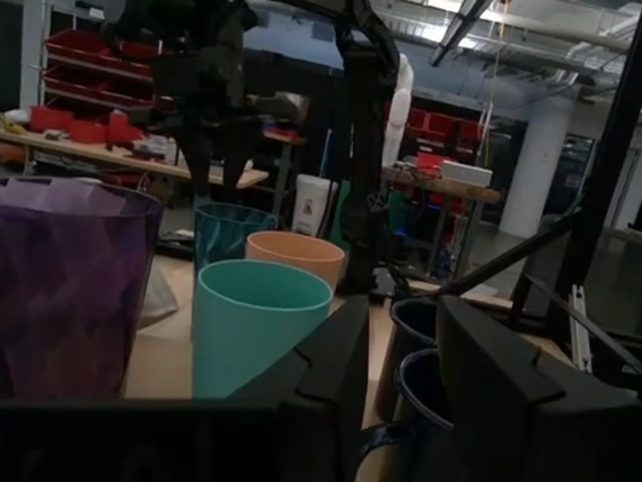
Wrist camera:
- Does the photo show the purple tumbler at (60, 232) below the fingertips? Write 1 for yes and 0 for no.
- 0.
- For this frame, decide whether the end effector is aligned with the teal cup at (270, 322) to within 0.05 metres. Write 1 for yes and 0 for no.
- 0
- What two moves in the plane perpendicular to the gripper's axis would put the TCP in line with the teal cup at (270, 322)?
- To line the gripper up with the teal cup at (270, 322) in its own frame, it should move 0.061 metres left and 0.057 metres down.
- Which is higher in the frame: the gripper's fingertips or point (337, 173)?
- In the frame, point (337, 173) appears higher than the gripper's fingertips.
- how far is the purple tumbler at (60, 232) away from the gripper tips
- The separation between the fingertips and the purple tumbler at (60, 232) measures 0.188 metres.
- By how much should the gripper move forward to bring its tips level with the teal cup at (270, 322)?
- In the gripper's forward direction, the gap from the tips to the teal cup at (270, 322) measures 0.097 metres.
